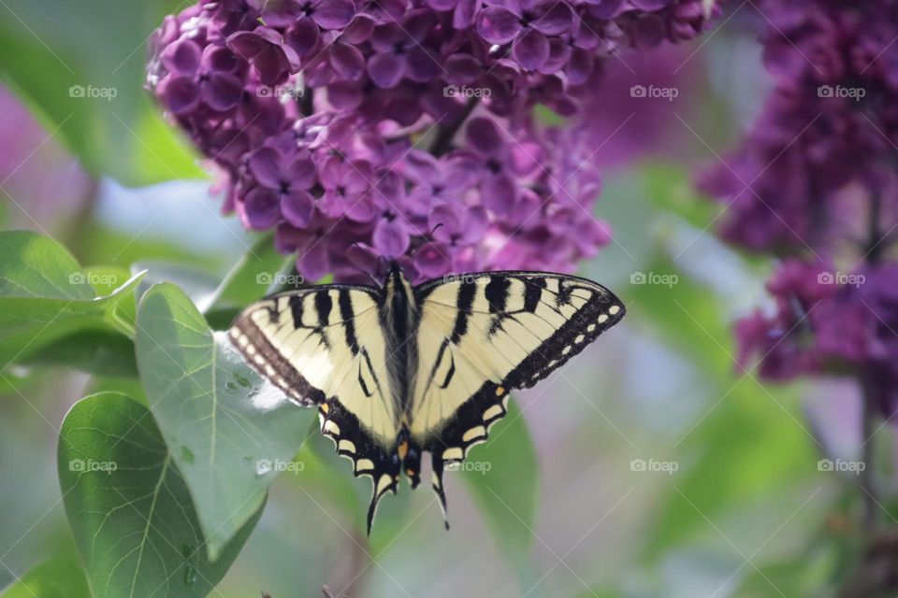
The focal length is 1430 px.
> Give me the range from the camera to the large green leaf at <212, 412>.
11.4 inches
